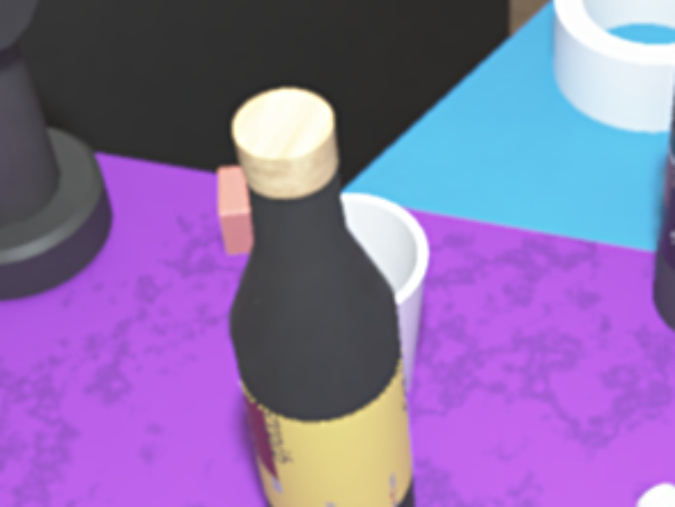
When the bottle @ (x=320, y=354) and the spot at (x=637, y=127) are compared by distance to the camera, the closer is the bottle @ (x=320, y=354).
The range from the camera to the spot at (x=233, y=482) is 63 cm.
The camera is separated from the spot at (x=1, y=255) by 68 cm.
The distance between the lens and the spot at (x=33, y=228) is 69 cm.
